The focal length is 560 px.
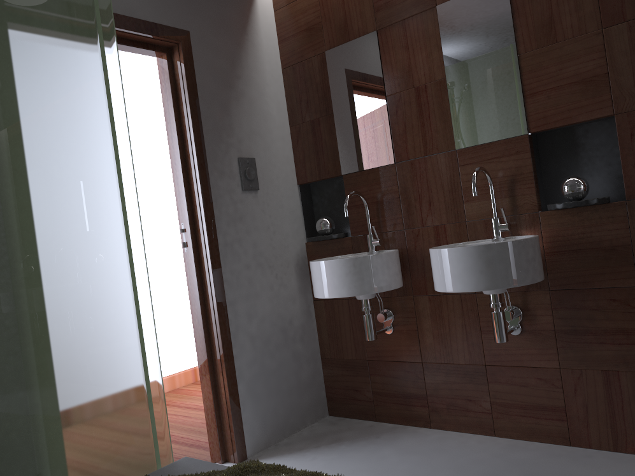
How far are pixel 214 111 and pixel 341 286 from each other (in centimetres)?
103

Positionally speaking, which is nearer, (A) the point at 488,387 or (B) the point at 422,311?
(A) the point at 488,387

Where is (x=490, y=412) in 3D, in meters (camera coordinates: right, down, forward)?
(0.76, 0.77, 2.48)

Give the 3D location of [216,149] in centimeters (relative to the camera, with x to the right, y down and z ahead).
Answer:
(-48, -42, 267)

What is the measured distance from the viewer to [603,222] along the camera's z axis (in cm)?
212

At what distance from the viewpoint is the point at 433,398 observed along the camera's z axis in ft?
8.71

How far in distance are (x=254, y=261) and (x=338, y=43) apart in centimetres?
117

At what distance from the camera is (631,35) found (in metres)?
2.01

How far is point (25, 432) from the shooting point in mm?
1202

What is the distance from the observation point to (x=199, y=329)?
262 centimetres

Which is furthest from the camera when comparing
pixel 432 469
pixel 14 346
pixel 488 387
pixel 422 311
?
pixel 422 311

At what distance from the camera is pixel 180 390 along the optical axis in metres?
4.10

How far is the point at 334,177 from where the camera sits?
296 cm

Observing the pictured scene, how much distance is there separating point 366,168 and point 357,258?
1.86 ft

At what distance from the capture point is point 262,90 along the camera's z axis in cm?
295

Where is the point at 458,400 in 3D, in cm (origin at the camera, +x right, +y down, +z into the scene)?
(64, 74, 257)

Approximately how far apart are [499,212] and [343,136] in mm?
889

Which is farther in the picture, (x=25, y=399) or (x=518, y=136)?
(x=518, y=136)

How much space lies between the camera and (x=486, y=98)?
2.36 meters

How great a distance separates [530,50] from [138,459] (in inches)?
79.1

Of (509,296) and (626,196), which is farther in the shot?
(509,296)

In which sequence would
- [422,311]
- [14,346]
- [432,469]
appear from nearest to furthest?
[14,346], [432,469], [422,311]

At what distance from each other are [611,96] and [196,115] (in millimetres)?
1717
